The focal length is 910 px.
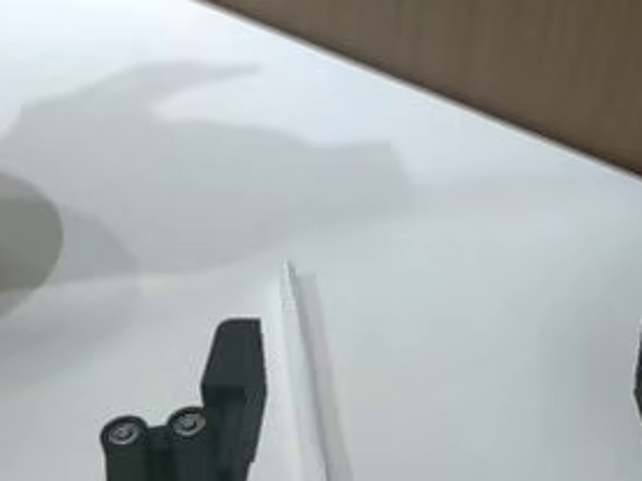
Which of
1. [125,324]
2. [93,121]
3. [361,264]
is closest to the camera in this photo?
[125,324]

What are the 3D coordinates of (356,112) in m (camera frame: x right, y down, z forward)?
(0.018, -0.062, 0.435)

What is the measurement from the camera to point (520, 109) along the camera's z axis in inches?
17.14

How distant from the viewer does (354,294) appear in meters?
0.345

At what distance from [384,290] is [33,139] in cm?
16.6

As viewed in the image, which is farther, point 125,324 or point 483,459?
point 125,324

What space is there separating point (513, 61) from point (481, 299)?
0.437 ft

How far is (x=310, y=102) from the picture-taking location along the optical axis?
1.432ft

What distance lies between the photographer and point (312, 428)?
298mm

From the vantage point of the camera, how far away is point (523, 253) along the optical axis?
1.212 feet

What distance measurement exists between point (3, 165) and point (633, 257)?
263mm

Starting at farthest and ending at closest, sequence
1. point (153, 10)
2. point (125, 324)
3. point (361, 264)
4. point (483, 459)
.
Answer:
1. point (153, 10)
2. point (361, 264)
3. point (125, 324)
4. point (483, 459)

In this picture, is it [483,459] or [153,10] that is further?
[153,10]

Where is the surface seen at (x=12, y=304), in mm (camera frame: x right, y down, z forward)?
(-106, 21, 326)

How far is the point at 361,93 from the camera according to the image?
447 mm

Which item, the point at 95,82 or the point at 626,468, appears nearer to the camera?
the point at 626,468

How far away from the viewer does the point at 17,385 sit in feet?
0.991

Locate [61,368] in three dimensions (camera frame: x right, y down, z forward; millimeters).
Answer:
(-84, 41, 308)

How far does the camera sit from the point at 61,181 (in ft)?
1.238

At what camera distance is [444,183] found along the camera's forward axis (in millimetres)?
399

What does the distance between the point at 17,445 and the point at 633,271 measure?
0.238 meters

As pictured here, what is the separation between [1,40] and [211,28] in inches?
4.10

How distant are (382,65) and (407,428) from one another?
222 millimetres
